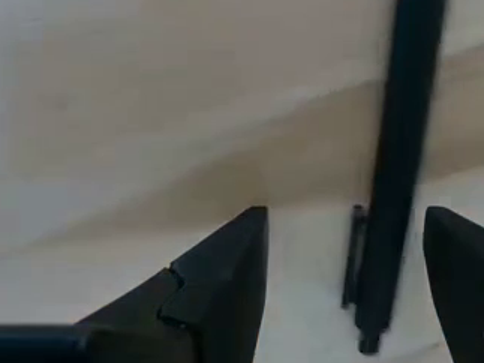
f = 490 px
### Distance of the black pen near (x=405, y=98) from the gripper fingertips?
Looks like 32 mm.

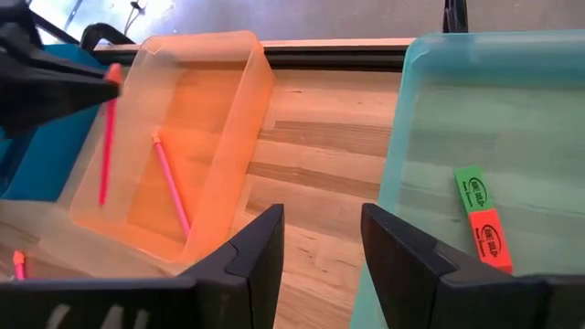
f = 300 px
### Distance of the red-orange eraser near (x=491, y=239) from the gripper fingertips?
Looks like 194 mm.

